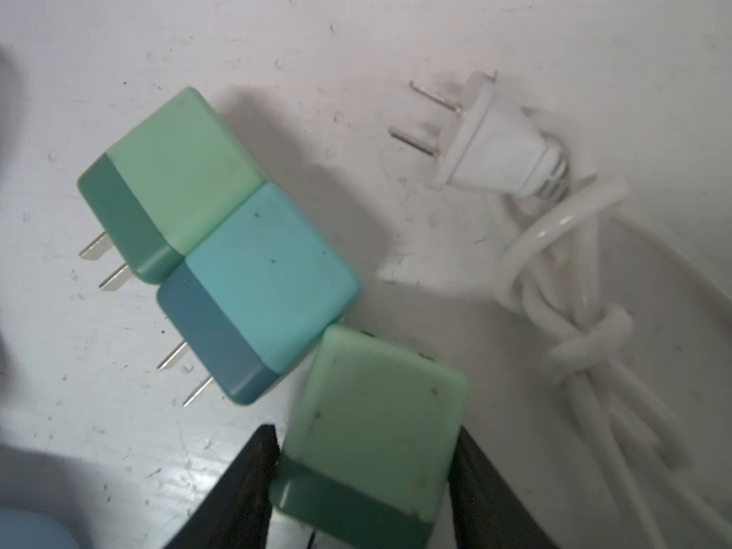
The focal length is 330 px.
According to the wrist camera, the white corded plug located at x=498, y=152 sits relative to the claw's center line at 3 in up.
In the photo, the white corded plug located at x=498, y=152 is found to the right of the gripper.
